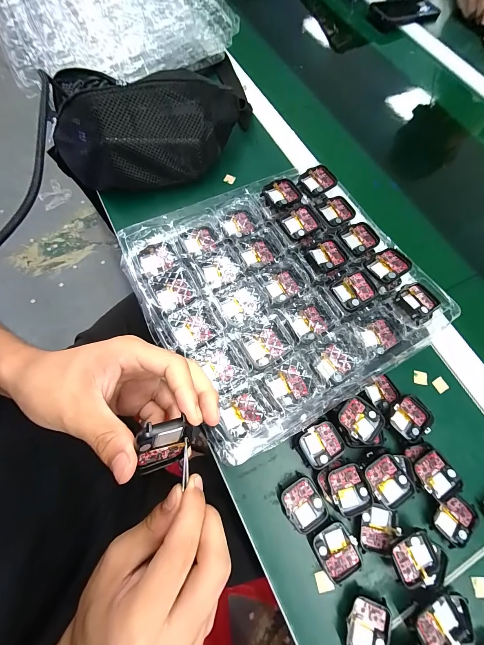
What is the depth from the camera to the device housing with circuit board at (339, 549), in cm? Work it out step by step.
Edges: (321, 531), (352, 573)
True span parallel to the image plane ~ 5.1 cm
Span in the image = sqrt((352 - 321)**2 + (573 - 531)**2) = 52 px
Focal length ~ 270 px
Distance from the camera = focal length * true span / span in the image = 270 * 5.1 / 52 = 26.5 cm
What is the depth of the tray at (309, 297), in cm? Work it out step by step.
Edges: (211, 445), (457, 307)
True span parallel to the image plane ~ 31.2 cm
Span in the image = sqrt((457 - 211)**2 + (445 - 307)**2) = 282 px
Distance from the camera = focal length * true span / span in the image = 270 * 31.2 / 282 = 29.9 cm
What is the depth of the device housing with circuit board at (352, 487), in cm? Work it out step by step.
Edges: (338, 467), (357, 515)
True span parallel to the image plane ~ 5.2 cm
Span in the image = sqrt((357 - 338)**2 + (515 - 467)**2) = 52 px
Distance from the camera = focal length * true span / span in the image = 270 * 5.2 / 52 = 27.0 cm
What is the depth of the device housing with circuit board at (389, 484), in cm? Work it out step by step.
Edges: (379, 457), (401, 503)
True span parallel to the image plane ~ 5.0 cm
Span in the image = sqrt((401 - 379)**2 + (503 - 457)**2) = 51 px
Distance from the camera = focal length * true span / span in the image = 270 * 5.0 / 51 = 26.5 cm
